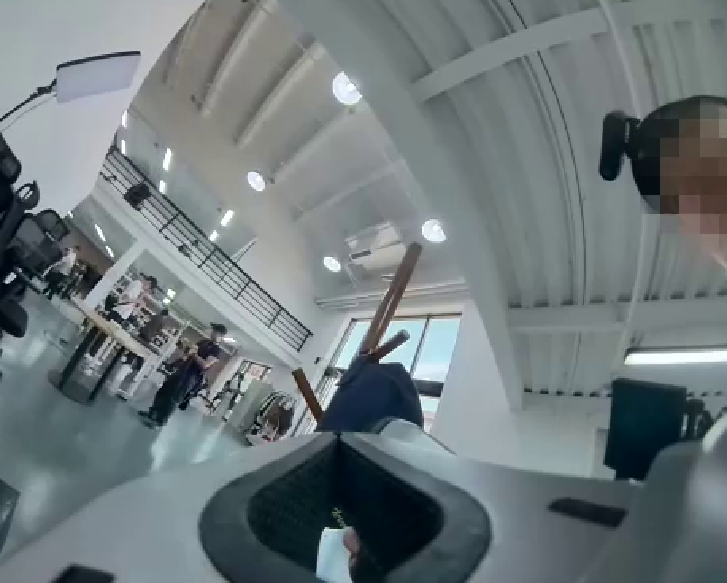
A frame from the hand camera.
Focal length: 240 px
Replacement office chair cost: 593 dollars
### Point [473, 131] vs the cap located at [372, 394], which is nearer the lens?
the cap located at [372, 394]

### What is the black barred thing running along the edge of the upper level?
A railing

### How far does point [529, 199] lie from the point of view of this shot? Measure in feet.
4.9 feet

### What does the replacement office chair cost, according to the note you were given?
The replacement office chair costs 593 dollars.

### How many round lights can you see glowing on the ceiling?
There are four round lights glowing on the ceiling.

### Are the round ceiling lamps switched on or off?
The round ceiling lamps are switched on.

